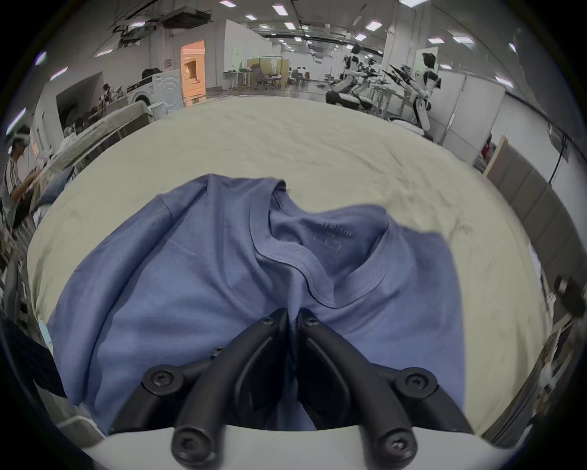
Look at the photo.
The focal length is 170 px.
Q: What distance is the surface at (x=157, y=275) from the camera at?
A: It's about 13.0 centimeters away.
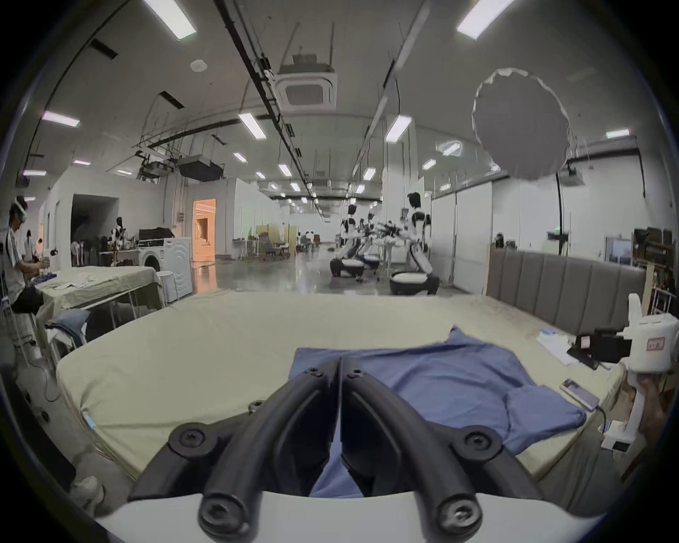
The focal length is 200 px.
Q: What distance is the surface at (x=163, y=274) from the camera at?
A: It's about 168.5 centimeters away.
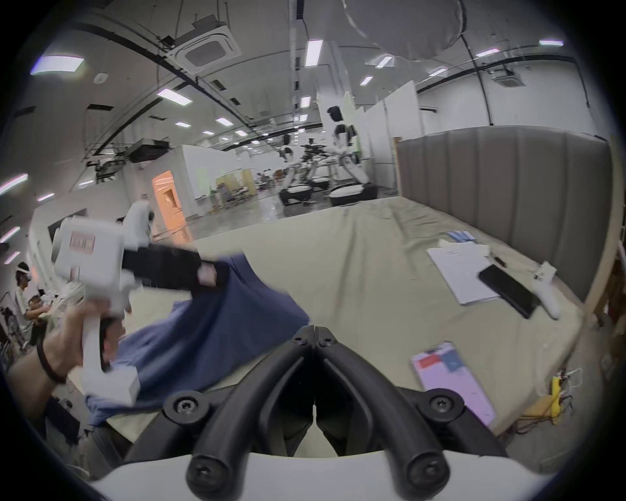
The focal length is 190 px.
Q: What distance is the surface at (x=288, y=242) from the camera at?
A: It's about 71.7 centimeters away.
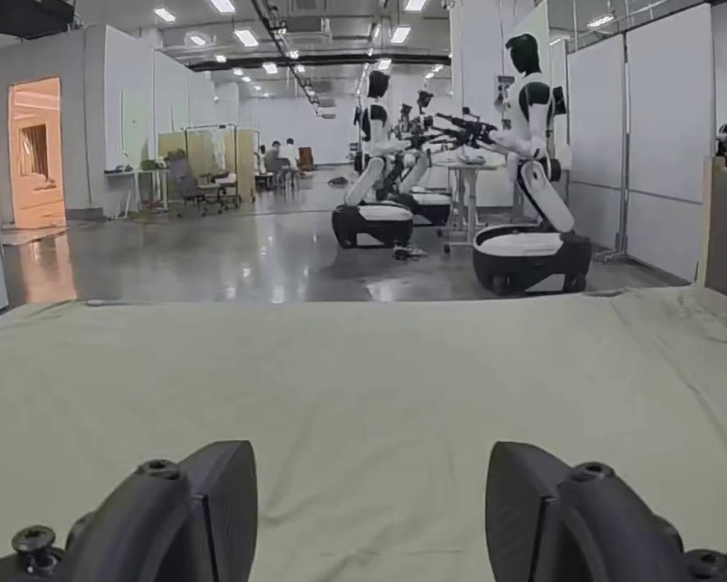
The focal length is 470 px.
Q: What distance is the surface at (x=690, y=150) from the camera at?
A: It's about 237.1 centimeters away.
